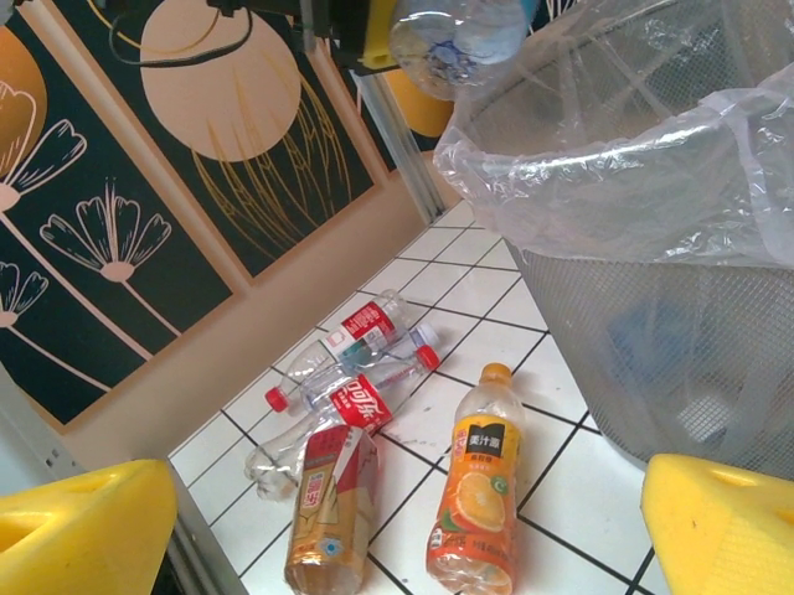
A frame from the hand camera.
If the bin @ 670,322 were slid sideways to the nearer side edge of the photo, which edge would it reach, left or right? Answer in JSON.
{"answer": "right"}

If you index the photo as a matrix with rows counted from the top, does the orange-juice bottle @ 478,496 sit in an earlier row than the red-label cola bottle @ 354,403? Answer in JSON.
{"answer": "no"}

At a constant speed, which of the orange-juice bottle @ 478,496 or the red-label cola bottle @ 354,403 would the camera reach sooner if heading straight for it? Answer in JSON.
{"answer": "the orange-juice bottle"}

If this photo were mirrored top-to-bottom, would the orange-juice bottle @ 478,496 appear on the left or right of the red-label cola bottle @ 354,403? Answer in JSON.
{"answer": "right"}

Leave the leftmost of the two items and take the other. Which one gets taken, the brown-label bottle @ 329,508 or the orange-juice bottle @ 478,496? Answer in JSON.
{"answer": "the orange-juice bottle"}

